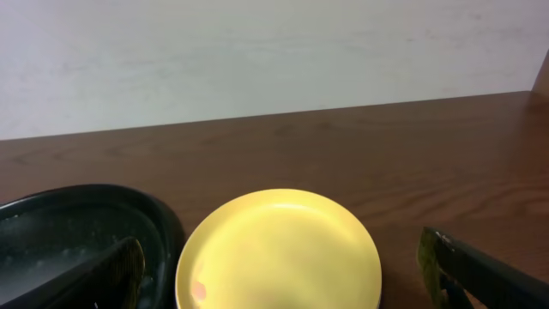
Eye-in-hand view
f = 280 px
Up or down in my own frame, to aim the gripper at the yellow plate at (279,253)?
down
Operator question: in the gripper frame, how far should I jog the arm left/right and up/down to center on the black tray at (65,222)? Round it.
left: 0.27 m / down: 0.16 m
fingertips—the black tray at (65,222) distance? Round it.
0.39 m
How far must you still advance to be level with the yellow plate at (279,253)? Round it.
0.15 m
